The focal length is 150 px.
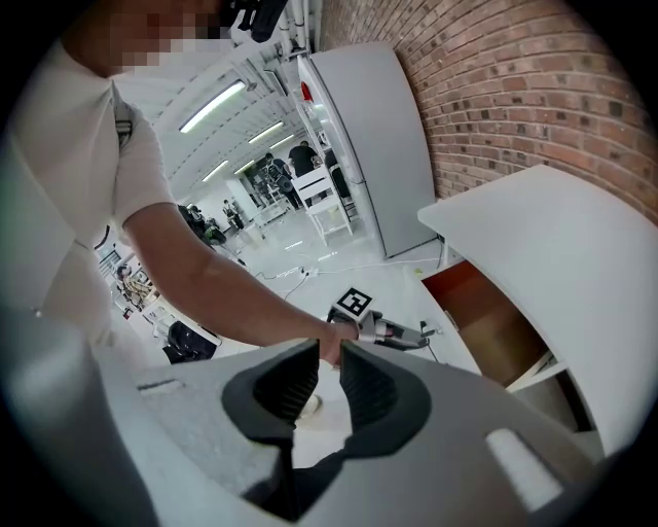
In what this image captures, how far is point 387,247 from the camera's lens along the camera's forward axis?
1236 millimetres

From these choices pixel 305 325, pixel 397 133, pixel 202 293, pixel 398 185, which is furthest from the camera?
pixel 398 185

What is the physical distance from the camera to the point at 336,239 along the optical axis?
1994 millimetres

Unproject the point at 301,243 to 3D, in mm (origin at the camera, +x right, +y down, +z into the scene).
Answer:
(-409, -284, 2354)

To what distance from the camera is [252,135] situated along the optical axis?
3679mm

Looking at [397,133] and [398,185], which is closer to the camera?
[397,133]

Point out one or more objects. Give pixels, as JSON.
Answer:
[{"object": "open drawer", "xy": [483, 320]}, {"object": "white cabinet", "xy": [535, 257]}]

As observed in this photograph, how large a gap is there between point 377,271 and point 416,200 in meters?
0.638

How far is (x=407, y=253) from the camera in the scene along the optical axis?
1271 millimetres

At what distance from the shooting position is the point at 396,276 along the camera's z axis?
45.35 inches

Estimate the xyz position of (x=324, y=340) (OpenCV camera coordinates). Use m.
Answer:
(-0.007, 0.136, 0.255)

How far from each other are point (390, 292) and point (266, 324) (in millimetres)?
1014

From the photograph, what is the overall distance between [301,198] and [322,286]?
96.1 centimetres

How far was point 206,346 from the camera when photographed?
140.4cm

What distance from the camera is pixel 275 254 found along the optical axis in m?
2.486

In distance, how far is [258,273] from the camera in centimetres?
223.5

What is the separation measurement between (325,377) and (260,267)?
1.981 metres

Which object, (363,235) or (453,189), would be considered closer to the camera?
(453,189)
